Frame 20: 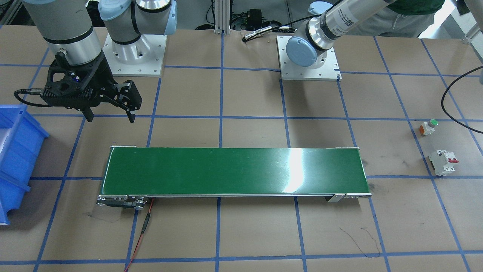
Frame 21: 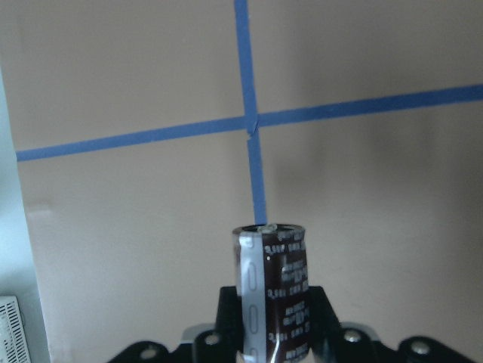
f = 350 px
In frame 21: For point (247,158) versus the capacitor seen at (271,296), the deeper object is point (247,158).
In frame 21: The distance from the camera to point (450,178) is 22.2 centimetres.
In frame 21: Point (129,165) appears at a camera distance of 29.2 centimetres.
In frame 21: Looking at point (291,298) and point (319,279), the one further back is point (319,279).
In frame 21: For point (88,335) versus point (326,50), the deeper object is point (88,335).
